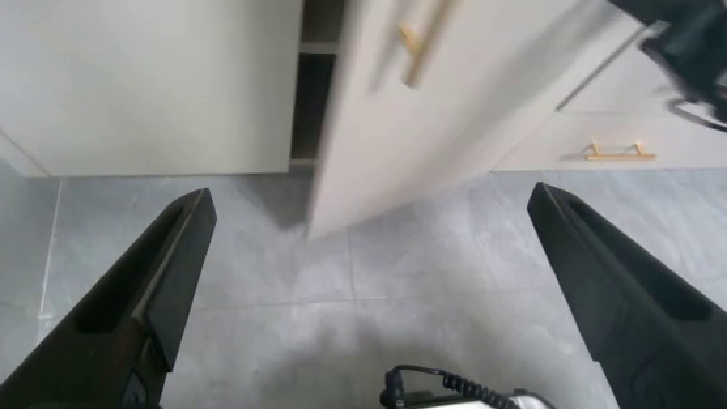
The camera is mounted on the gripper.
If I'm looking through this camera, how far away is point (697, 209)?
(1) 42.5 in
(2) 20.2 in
1
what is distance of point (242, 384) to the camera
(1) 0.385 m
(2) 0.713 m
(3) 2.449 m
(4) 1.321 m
2
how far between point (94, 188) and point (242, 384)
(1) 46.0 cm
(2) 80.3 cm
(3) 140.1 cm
1
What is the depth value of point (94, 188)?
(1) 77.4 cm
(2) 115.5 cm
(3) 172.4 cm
1
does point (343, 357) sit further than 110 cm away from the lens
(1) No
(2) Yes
1
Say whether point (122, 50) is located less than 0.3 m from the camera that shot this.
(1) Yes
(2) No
2
